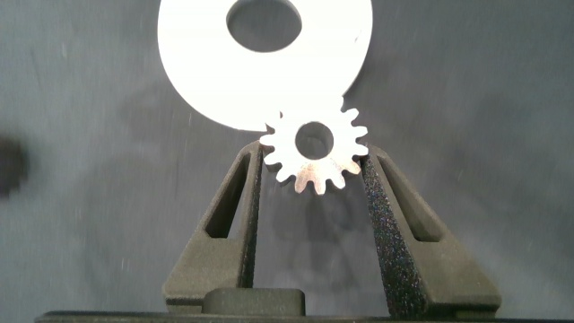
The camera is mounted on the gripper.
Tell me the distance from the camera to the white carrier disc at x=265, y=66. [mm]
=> 183mm
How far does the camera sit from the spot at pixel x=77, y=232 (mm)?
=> 180mm
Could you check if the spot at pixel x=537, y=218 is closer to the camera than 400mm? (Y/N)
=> Y
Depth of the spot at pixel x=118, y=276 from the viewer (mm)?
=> 177mm
